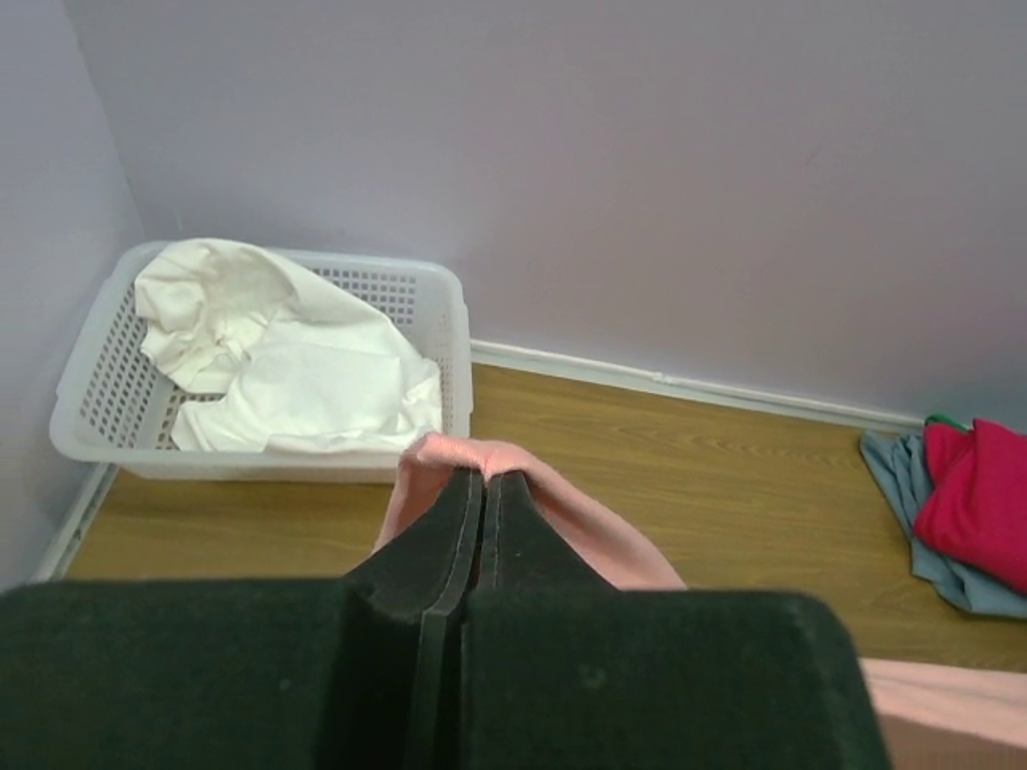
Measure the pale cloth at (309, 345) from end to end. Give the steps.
Actual size ~ 27.3 cm
Edges: (142, 344), (412, 347)
Size in the image = sqrt((412 - 142)**2 + (347 - 344)**2) = 270 px
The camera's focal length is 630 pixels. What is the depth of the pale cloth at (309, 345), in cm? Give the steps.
Distance = focal length * actual size / size in the image = 630 * 27.3 / 270 = 63.7 cm
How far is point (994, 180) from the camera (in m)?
0.592
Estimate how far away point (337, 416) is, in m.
0.648
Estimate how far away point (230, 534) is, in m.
0.587
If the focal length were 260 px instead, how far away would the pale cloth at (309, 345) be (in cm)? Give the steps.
Distance = focal length * actual size / size in the image = 260 * 27.3 / 270 = 26.3 cm
